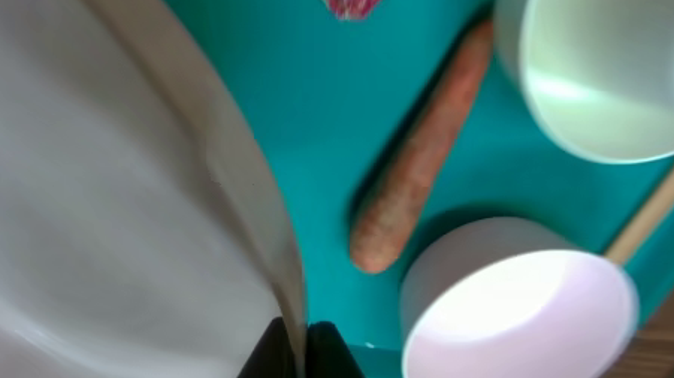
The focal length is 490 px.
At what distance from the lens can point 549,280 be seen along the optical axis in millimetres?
296

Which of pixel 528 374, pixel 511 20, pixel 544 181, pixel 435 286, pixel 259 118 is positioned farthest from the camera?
pixel 528 374

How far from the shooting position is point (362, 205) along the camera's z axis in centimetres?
24.1

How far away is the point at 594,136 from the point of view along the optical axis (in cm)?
20.3

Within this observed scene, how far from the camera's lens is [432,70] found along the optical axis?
0.224m

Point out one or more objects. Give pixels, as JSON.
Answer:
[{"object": "plate", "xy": [18, 199]}]

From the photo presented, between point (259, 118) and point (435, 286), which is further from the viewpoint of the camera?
point (435, 286)

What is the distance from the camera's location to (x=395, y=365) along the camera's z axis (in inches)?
12.32

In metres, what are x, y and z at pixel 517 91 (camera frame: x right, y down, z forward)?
(0.086, -0.047, 0.238)

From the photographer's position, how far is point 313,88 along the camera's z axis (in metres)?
0.218

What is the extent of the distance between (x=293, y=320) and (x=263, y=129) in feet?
0.491

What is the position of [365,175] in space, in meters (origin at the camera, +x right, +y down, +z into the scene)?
(0.014, -0.007, 0.245)

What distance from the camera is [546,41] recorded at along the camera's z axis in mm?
178

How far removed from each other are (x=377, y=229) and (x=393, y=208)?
0.013 metres

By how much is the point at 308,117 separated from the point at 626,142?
0.442 feet

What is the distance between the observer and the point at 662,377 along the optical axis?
1.252ft

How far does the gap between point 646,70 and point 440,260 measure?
0.130 m

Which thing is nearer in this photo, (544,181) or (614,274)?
(614,274)
